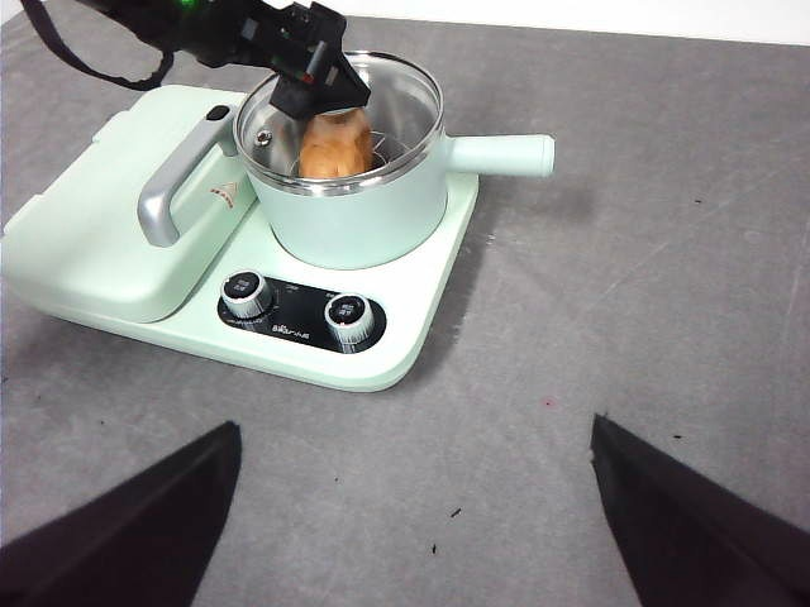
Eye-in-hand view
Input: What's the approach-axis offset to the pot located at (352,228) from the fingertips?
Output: 30.0 centimeters
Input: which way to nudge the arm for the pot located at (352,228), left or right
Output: Left
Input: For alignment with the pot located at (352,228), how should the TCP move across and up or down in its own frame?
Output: 4.6 centimeters left; 2.8 centimeters down
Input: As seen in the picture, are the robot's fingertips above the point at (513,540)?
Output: Yes
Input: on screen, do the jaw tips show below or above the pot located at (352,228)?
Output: Below
